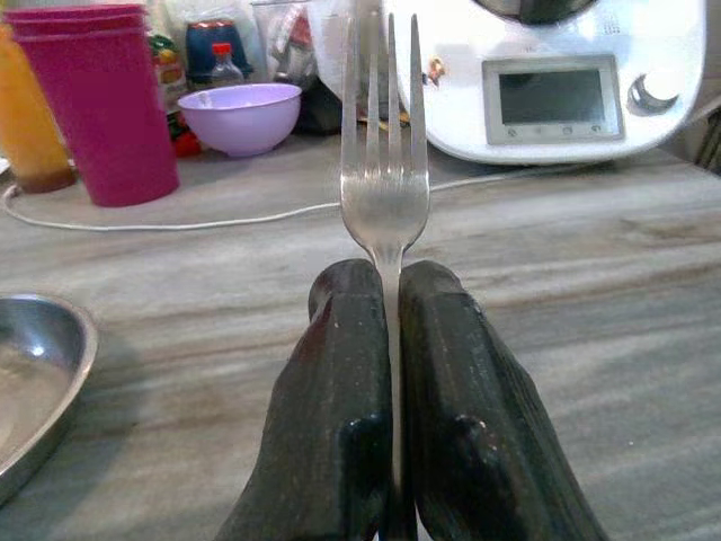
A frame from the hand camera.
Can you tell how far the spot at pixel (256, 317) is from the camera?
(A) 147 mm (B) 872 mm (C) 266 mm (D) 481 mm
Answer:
C
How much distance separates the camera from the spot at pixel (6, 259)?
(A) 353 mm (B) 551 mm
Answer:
A
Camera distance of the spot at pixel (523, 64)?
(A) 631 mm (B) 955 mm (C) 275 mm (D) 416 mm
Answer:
D
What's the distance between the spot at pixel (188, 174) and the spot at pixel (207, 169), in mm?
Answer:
21 mm.
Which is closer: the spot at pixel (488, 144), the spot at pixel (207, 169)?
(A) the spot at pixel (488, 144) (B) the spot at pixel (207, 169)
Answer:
A
